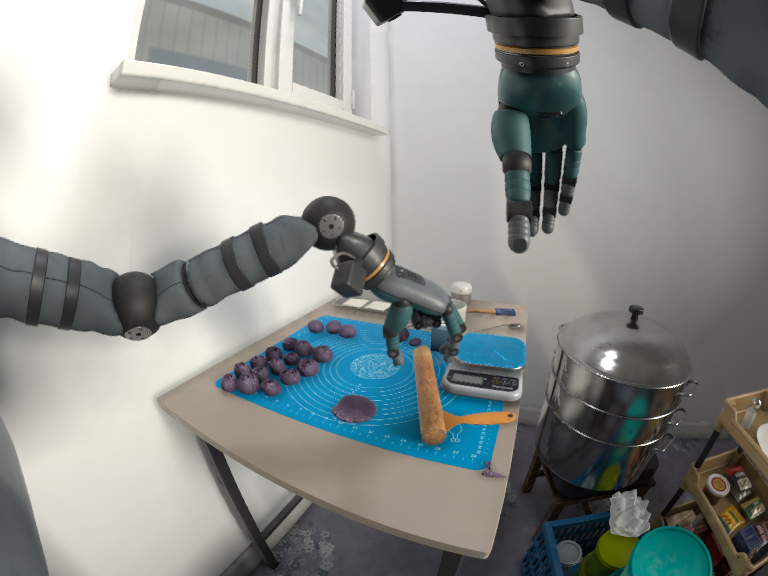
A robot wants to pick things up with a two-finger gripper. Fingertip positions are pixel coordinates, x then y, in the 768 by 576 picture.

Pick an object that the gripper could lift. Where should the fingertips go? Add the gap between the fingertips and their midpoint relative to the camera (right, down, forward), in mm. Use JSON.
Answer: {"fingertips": [[409, 392], [441, 392]], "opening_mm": 53, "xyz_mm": [70, 176, 525]}

